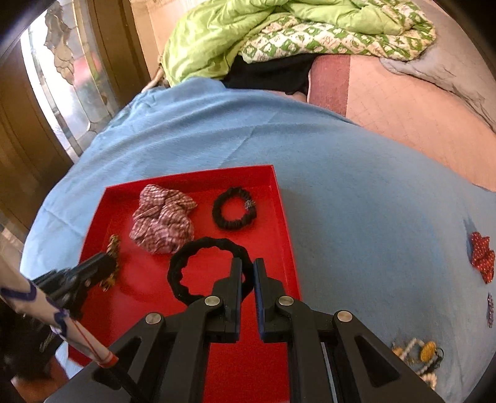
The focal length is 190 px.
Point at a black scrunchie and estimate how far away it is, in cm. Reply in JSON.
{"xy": [231, 192], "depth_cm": 23.3}
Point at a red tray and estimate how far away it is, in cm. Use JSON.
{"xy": [248, 369], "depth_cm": 12.7}
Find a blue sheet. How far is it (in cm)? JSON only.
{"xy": [381, 221], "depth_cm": 20.1}
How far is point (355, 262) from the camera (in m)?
0.177
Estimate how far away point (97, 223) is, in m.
0.198
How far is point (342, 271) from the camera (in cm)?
17.4
